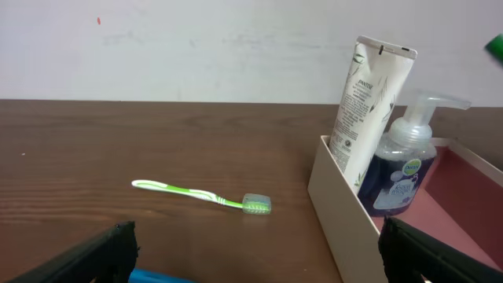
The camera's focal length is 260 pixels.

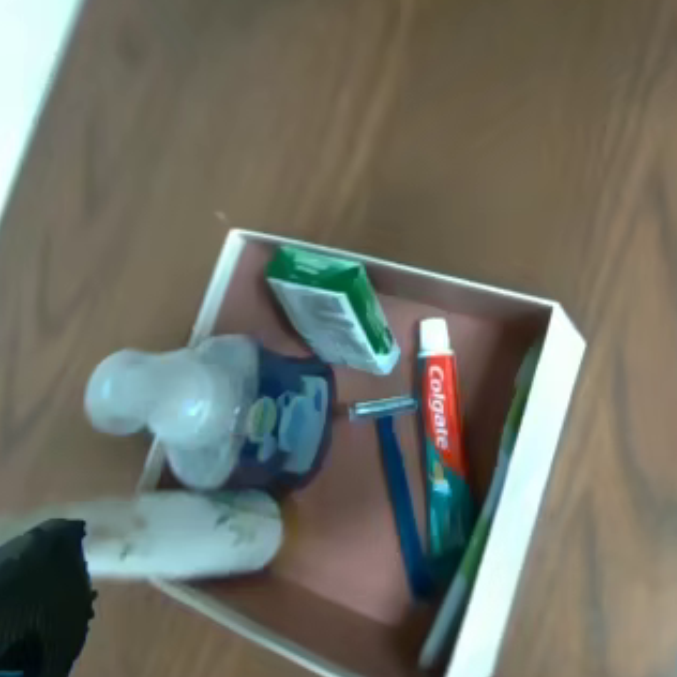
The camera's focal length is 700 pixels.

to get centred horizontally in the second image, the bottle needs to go right.
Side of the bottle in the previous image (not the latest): right.
